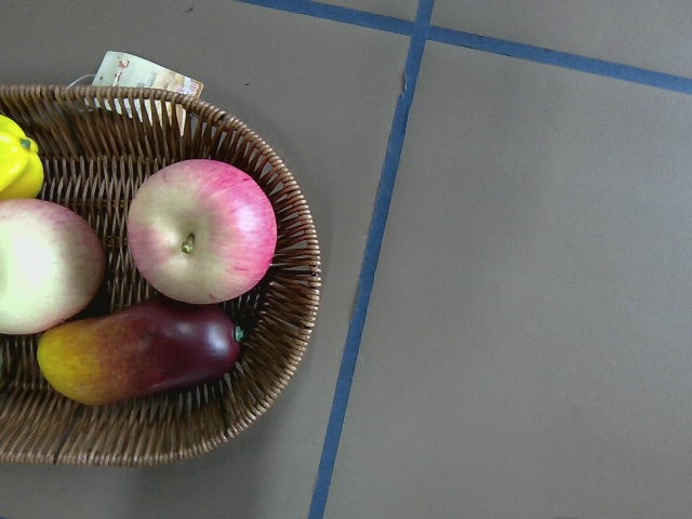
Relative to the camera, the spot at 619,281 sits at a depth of 34 centimeters.
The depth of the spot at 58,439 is 31 centimeters.
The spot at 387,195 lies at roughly 34 centimeters from the camera.
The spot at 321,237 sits 34 centimeters from the camera.
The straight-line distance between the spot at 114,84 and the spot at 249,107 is 9 centimeters.
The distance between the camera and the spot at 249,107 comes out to 34 centimeters.
